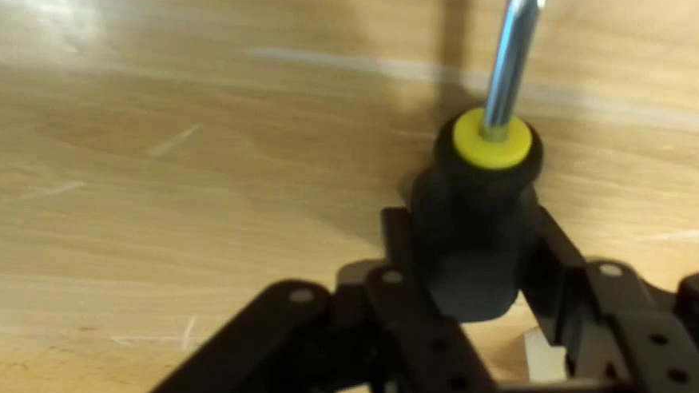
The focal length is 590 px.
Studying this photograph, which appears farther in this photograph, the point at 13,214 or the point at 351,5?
the point at 13,214

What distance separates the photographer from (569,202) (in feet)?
0.57

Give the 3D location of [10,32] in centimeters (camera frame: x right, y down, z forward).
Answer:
(-7.7, -3.7, 14.3)

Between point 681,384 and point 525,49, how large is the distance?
72mm

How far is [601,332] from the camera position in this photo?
0.10 meters

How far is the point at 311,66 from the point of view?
0.468ft

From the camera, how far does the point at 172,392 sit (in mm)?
91

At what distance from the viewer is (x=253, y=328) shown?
0.352 feet

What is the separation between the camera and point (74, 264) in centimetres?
21.4

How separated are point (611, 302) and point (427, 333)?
0.04 meters

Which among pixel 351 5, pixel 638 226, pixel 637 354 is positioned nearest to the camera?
pixel 637 354

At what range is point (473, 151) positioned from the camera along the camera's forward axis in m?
0.14

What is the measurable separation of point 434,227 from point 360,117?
3.5cm

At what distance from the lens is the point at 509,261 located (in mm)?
142

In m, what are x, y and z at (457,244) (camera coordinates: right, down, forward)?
(0.026, 0.012, 0.141)

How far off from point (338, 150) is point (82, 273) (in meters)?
0.12

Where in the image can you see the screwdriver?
(481, 200)

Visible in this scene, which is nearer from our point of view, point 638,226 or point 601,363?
point 601,363
